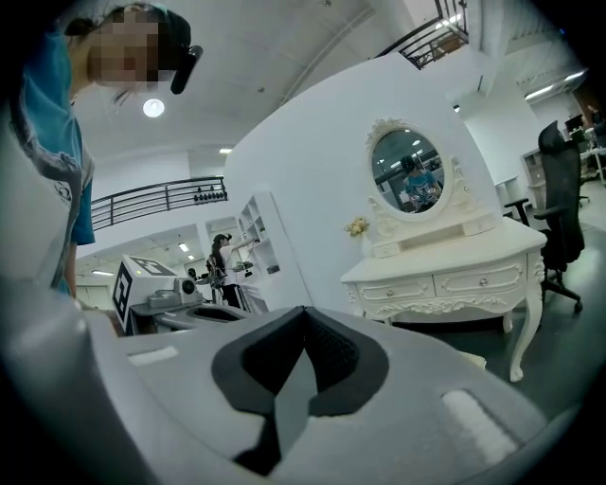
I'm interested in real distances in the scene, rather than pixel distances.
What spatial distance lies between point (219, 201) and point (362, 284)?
373.6 cm

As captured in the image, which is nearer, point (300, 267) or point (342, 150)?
point (342, 150)

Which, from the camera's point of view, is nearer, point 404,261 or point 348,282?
point 404,261

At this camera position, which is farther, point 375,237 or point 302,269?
point 302,269

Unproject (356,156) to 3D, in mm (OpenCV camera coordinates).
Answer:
(392, -607, 940)

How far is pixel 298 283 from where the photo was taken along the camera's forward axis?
181.8cm

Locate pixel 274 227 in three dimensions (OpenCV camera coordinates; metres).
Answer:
(-0.375, -0.144, 1.814)

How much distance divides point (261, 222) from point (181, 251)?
3.582 m

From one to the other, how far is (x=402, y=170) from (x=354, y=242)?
2.133 ft

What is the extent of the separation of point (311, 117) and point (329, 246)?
1.245 metres

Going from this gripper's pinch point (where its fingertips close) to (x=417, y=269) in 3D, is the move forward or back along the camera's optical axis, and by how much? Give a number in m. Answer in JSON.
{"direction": "forward", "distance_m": 0.401}

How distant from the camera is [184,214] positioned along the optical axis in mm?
2740

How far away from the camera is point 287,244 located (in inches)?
72.98

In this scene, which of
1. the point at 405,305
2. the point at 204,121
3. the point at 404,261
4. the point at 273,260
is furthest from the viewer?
the point at 204,121

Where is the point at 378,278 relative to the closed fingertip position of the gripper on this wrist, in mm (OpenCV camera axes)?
(366, 139, 523)

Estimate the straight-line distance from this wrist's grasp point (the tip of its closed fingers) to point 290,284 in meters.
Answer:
1.737

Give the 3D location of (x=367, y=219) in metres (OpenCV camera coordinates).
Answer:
(0.482, -0.148, 1.014)

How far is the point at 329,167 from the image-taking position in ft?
3.732

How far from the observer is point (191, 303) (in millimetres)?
144

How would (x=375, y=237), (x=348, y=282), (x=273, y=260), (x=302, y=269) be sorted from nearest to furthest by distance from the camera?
(x=348, y=282) → (x=375, y=237) → (x=302, y=269) → (x=273, y=260)

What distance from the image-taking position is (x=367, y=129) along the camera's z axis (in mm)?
809

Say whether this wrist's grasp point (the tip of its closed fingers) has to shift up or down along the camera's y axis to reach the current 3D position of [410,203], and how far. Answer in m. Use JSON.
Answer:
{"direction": "up", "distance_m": 0.282}

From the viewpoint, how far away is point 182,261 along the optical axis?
356.4 centimetres

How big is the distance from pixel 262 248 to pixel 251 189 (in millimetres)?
1014

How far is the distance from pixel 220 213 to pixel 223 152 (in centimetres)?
239.2

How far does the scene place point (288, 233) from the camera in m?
1.819

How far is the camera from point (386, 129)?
709 millimetres
